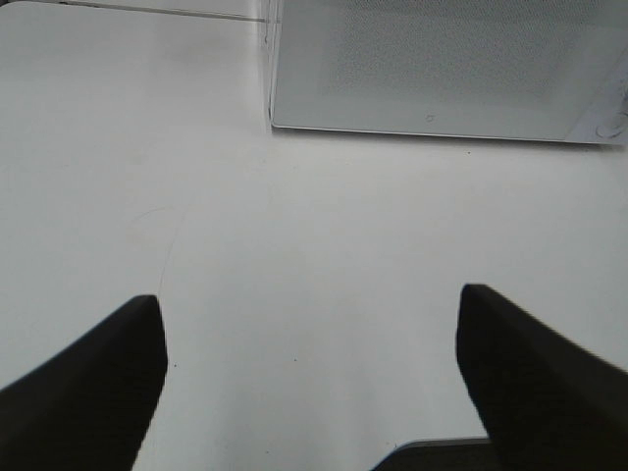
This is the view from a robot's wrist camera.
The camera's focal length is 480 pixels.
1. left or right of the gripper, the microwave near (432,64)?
right
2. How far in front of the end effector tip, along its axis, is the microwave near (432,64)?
0.391 m
